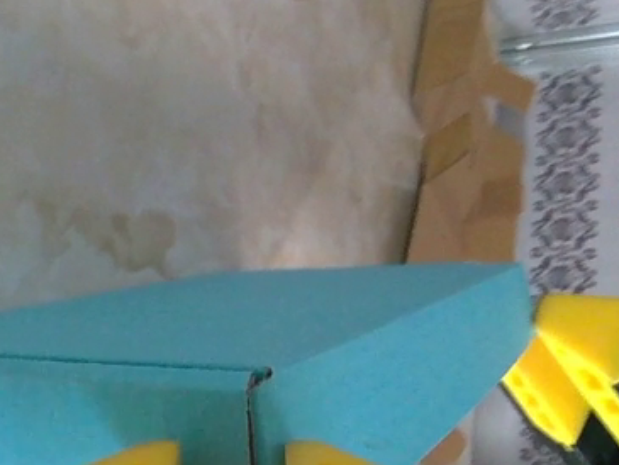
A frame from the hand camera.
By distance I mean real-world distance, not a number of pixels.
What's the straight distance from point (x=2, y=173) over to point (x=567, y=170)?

79.0 centimeters

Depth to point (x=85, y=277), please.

22.4 centimeters

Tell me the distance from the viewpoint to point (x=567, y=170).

86.7 centimeters

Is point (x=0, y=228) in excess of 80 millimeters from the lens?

yes

